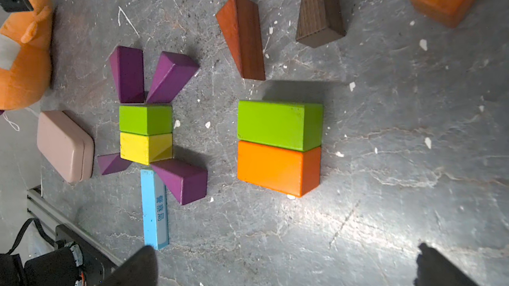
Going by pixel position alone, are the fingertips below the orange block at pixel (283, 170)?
yes
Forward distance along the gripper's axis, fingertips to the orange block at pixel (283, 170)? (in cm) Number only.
8.6
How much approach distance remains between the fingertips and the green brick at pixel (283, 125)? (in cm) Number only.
9.9
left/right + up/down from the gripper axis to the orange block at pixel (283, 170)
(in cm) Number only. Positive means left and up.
0.7, -3.2
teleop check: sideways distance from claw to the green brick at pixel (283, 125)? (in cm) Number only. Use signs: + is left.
0.8
